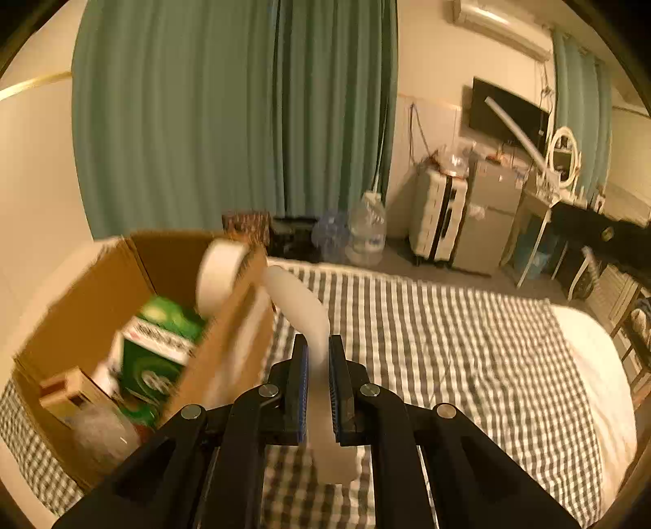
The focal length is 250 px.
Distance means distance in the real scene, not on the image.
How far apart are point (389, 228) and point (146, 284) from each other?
6.103ft

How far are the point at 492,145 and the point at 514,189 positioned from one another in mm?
437

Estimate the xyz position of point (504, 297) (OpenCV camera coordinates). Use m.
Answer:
(0.366, 0.036, 0.385)

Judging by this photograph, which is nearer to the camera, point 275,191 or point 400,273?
point 400,273

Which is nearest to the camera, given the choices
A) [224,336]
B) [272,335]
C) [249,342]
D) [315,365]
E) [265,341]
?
[315,365]

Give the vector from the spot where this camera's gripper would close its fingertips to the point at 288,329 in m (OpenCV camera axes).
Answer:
(-0.038, 0.036, 0.213)

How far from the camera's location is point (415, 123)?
143.0 cm

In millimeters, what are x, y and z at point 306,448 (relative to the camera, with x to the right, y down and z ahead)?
(-10, 172, 211)

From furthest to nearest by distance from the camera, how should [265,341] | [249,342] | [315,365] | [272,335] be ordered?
[272,335] → [265,341] → [249,342] → [315,365]

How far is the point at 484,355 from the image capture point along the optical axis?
0.298 meters

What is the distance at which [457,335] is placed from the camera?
0.333 metres

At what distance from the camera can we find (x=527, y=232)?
56.11 inches

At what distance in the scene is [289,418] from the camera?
0.069 meters

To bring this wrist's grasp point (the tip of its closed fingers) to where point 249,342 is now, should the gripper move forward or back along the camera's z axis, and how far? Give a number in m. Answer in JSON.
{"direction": "forward", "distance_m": 0.087}

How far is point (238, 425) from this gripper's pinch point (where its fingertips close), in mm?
74

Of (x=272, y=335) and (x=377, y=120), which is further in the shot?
(x=377, y=120)

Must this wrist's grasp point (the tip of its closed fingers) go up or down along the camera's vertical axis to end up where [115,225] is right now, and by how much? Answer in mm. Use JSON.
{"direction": "up", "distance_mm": 227}

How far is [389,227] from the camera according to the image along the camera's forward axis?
6.298ft

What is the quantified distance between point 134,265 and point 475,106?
199.3 cm

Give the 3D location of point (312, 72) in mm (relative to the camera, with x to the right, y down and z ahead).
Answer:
(-22, -1533, 1399)

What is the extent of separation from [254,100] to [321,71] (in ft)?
1.854

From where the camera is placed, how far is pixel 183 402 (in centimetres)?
11.8

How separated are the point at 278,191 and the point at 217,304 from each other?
189.9 centimetres

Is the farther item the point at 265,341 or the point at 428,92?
the point at 428,92

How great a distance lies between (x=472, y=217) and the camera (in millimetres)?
1320

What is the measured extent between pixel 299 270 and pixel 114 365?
32.4cm

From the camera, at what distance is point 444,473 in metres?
0.044
